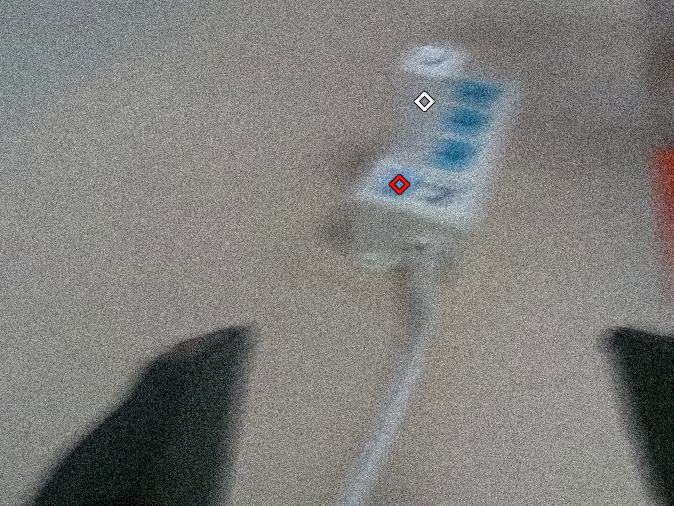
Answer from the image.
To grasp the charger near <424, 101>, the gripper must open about 2.2 centimeters.
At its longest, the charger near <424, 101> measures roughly 5.3 centimeters.
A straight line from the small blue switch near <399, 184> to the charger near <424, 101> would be 3.7 centimeters long.
